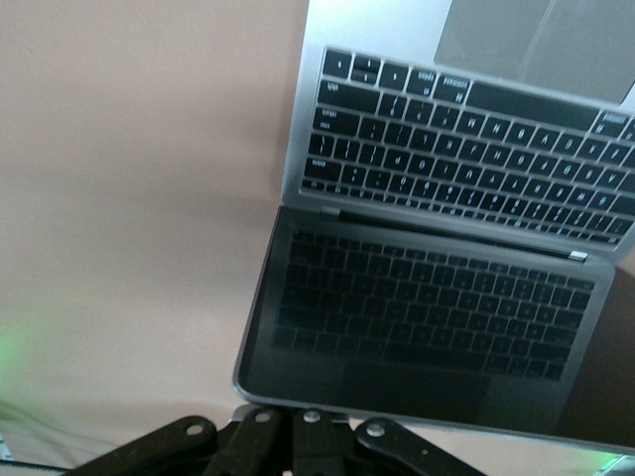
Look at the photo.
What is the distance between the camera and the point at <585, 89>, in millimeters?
257 millimeters.
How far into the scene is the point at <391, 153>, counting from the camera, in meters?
0.282 meters.
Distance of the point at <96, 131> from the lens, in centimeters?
28.0 centimeters.
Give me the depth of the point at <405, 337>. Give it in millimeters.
189 millimeters.
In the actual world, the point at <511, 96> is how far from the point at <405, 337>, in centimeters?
18.5 centimeters.
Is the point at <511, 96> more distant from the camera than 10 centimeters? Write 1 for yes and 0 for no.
1
